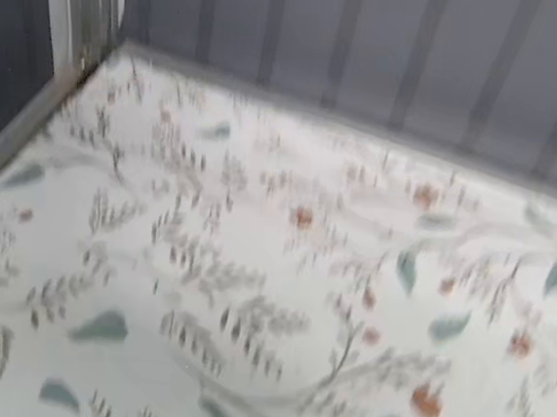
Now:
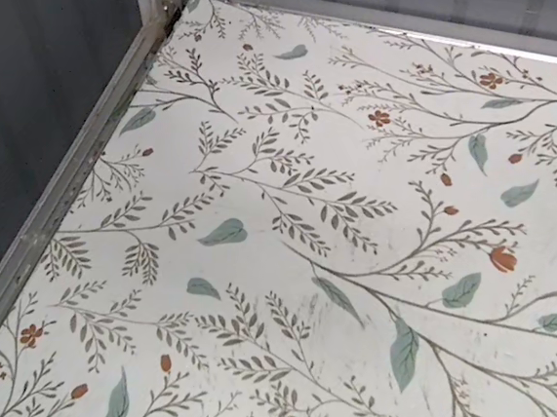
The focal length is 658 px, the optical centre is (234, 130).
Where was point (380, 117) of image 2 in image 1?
[303, 216]
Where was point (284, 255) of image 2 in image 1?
[168, 365]
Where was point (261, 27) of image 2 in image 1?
[184, 99]
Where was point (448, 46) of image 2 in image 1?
[383, 152]
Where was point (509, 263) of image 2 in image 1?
[433, 410]
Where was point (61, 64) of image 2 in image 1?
out of view
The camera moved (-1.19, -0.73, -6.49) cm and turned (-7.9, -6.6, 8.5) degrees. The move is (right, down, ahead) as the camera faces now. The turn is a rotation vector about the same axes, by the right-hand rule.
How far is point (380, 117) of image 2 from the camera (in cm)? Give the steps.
Same point in image 1: (303, 216)
Lens distortion: small, but non-square pixels can throw off triangulation
Depth: about 48.3 cm
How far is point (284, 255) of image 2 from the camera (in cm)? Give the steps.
Same point in image 1: (168, 365)
Lens distortion: small, but non-square pixels can throw off triangulation
Depth: about 41.8 cm
